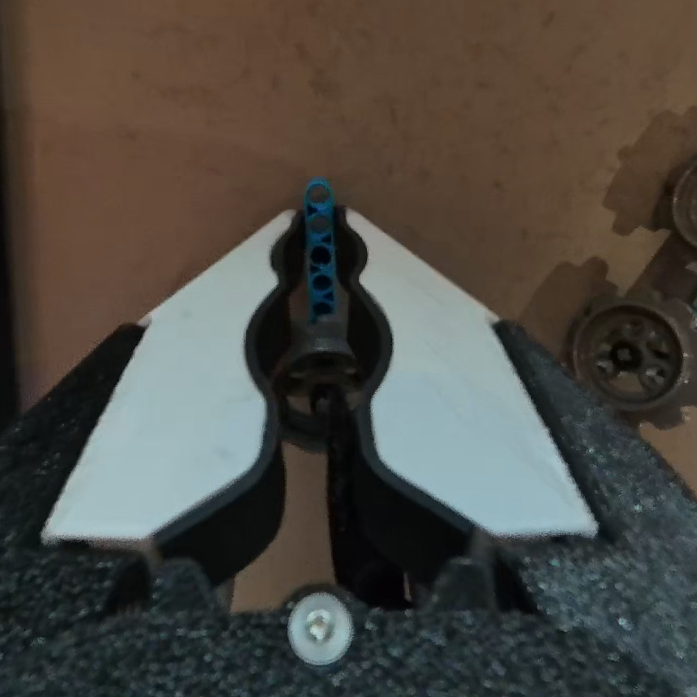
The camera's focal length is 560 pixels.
Determine whether the point at (176,456) is positioned farther from the camera than the point at (341,344). Answer: No.
Determine whether the point at (175,282) is positioned farther from the camera than the point at (337,668). Answer: Yes.
Determine whether the point at (210,502) is positioned farther from the camera than the point at (582,174). Answer: No.
depth of the point at (360,469)
Round it. Tell me briefly. Answer: It's roughly 3 inches from the lens.
Give me the direct distance from the point at (337,668) to the point at (582,174). Round it. Tell me briefly. Answer: Just about 6 inches.
Any idea how far the point at (176,456) is from the point at (175,282)? Round it. Tell me briefly. Answer: I'd say 4 inches.
